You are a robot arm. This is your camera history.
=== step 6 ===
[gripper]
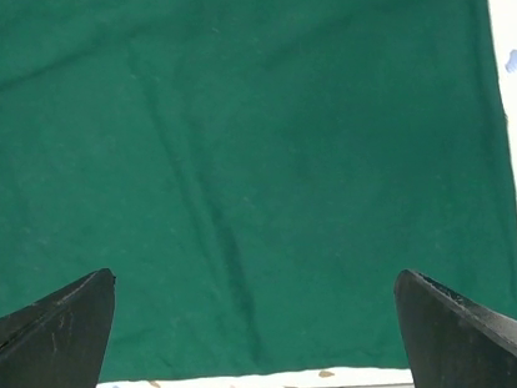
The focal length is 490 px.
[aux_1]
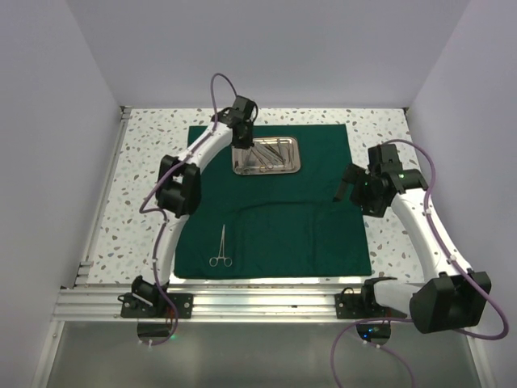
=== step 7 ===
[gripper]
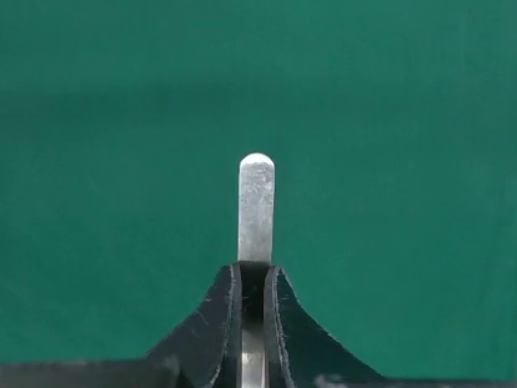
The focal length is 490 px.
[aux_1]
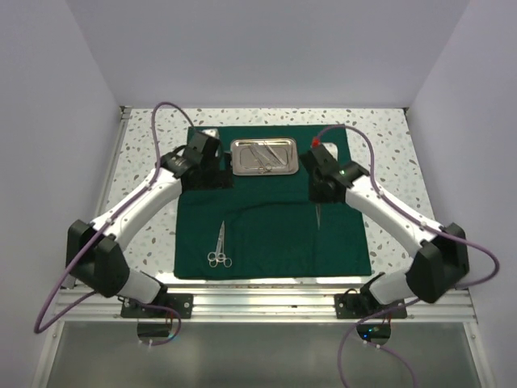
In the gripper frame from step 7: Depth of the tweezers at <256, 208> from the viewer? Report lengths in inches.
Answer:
around 5.6 inches
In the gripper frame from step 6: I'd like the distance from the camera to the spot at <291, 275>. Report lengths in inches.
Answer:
around 12.3 inches
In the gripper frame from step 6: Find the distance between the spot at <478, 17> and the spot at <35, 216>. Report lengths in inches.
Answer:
around 11.9 inches
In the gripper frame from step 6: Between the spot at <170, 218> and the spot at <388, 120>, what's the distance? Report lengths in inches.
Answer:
around 5.9 inches
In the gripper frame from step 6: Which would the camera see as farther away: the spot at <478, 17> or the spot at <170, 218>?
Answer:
the spot at <170, 218>
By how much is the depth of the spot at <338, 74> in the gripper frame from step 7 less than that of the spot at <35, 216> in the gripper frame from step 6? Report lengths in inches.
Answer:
3.7 inches
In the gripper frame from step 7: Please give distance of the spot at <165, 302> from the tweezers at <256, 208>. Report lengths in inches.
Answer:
around 6.5 inches
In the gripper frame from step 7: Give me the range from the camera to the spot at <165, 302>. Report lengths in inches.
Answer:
around 11.3 inches
